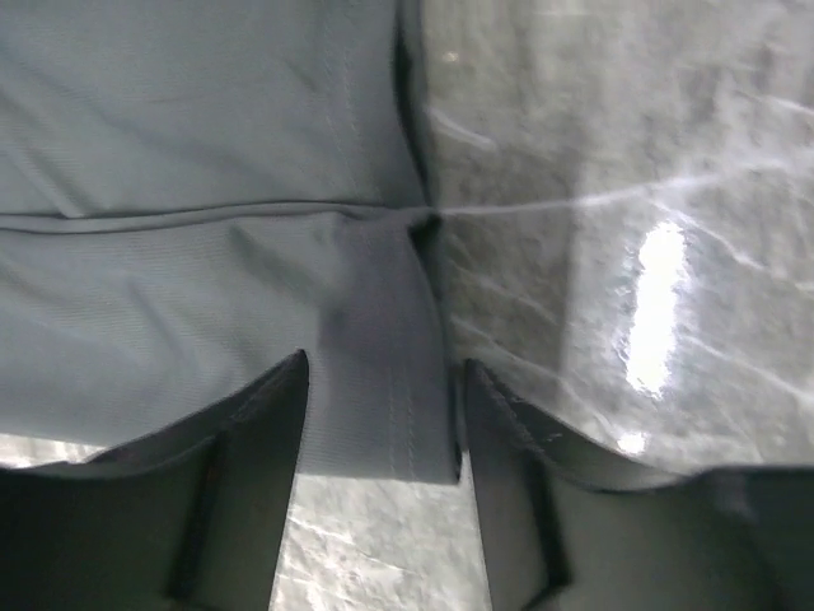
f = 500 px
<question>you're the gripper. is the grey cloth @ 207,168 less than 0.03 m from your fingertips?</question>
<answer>no</answer>
